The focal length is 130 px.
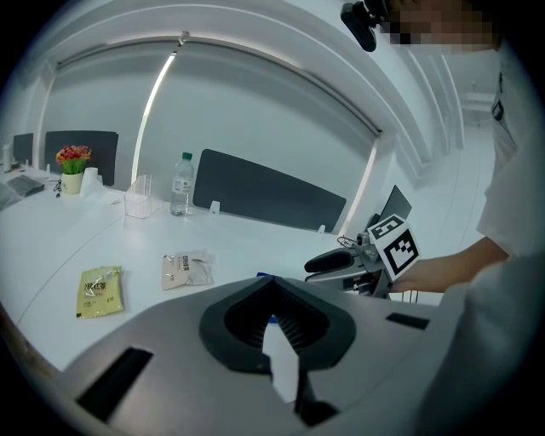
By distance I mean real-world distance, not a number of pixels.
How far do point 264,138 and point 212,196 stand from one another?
19.53 inches

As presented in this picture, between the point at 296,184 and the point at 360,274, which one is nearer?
the point at 360,274

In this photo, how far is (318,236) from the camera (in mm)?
691

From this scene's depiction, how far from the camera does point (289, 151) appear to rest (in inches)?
31.09

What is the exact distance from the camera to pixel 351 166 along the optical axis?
0.965 meters

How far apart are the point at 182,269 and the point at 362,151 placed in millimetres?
1393

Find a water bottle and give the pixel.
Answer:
(179, 182)

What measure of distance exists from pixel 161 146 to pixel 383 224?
1.034m

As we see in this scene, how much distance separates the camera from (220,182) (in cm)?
48.4

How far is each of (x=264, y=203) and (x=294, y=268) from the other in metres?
0.319

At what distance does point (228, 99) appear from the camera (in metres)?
0.581

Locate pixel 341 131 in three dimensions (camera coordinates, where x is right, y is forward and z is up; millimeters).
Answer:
(537, 830, 649)

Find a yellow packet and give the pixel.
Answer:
[100, 291]

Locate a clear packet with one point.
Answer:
(186, 269)

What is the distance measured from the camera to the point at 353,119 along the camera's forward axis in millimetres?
819

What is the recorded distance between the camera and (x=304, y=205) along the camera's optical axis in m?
0.645

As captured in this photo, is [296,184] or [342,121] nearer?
[296,184]

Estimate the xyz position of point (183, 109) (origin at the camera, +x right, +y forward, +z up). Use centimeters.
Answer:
(-52.0, 53.0, 61.4)

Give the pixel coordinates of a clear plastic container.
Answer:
(139, 197)

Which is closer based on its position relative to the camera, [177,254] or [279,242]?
[177,254]

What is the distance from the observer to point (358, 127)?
85.2 cm
